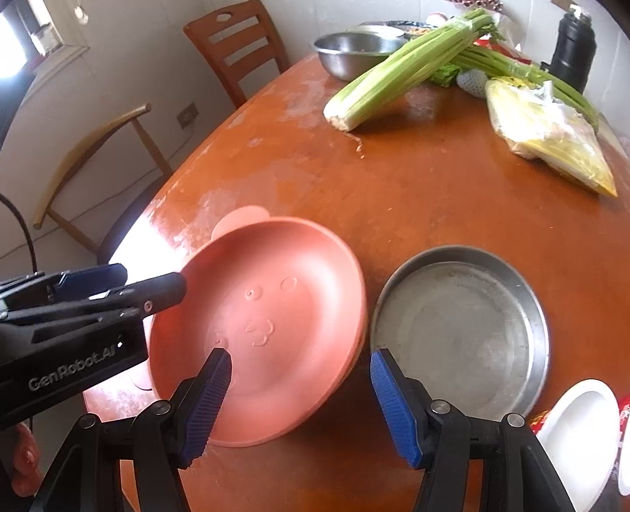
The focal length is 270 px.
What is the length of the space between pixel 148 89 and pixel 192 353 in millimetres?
1041

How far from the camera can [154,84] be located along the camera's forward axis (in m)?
0.74

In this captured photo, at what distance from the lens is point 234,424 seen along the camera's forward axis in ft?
0.42

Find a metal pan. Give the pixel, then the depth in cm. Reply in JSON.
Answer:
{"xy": [462, 329], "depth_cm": 16.8}

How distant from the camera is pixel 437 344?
0.17m

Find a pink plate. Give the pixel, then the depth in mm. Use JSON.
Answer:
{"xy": [264, 324], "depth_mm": 173}

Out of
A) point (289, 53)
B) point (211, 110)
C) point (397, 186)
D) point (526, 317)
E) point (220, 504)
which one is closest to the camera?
point (220, 504)

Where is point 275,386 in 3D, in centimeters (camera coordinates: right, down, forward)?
(-2.4, 7.8, 14.9)

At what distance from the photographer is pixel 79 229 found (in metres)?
0.62

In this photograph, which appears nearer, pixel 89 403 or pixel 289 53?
pixel 89 403

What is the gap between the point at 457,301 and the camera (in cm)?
17.8

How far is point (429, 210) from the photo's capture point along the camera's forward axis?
22.3 centimetres

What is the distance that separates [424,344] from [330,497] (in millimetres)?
121

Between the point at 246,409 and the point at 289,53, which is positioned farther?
the point at 289,53

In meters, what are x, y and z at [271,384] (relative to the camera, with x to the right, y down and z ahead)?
(-0.026, 0.078, 0.150)

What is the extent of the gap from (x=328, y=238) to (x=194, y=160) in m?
0.23

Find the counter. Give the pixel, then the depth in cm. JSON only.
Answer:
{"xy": [418, 188], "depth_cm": 23.7}

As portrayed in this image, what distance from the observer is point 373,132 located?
28.7 cm

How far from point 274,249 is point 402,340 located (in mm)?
109

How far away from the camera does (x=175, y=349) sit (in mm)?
157
